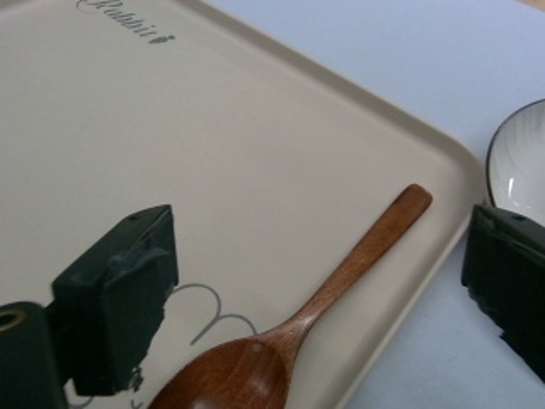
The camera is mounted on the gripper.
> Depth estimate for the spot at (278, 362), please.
146 mm
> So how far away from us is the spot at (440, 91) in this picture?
266 mm
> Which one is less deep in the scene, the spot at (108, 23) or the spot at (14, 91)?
The spot at (14, 91)
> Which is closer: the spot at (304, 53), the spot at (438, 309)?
The spot at (438, 309)
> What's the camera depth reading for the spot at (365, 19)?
319 mm
